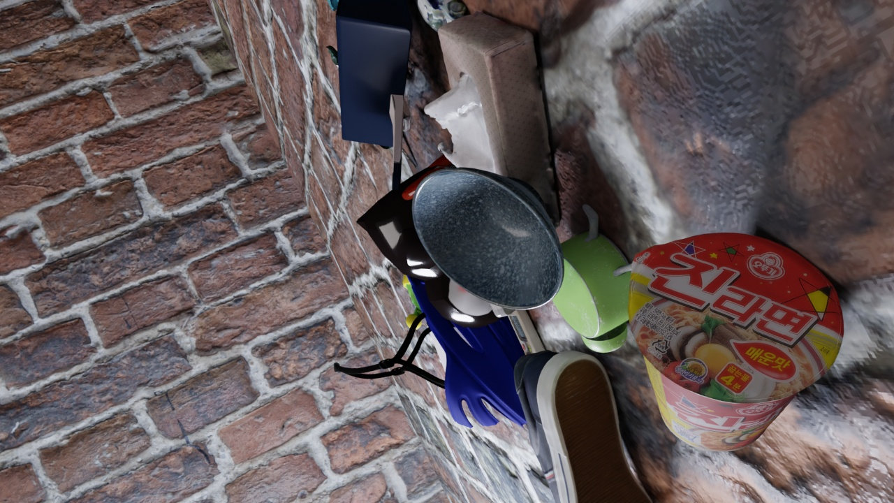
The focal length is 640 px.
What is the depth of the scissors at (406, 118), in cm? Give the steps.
Opposite edges: (327, 46), (416, 169)
Actual size across the line of sight ≈ 21.9 cm
Size in the image = sqrt((416 - 327)^2 + (169 - 46)^2) = 152 px
Distance = focal length * actual size / size in the image = 640 * 21.9 / 152 = 92.2 cm
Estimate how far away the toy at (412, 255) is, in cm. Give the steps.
Opposite edges: (393, 188), (498, 318)
Actual size across the line of sight ≈ 18.7 cm
Size in the image = sqrt((498 - 393)^2 + (318 - 188)^2) = 167 px
Distance = focal length * actual size / size in the image = 640 * 18.7 / 167 = 71.7 cm
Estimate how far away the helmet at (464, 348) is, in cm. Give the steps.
Opposite edges: (335, 365), (525, 421)
Actual size across the line of sight ≈ 25.1 cm
Size in the image = sqrt((525 - 335)^2 + (421 - 365)^2) = 198 px
Distance = focal length * actual size / size in the image = 640 * 25.1 / 198 = 81.1 cm
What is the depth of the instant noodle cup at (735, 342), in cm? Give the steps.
Opposite edges: (731, 233), (731, 451)
Actual size across the line of sight ≈ 12.4 cm
Size in the image = 451 - 233 = 218 px
Distance = focal length * actual size / size in the image = 640 * 12.4 / 218 = 36.4 cm
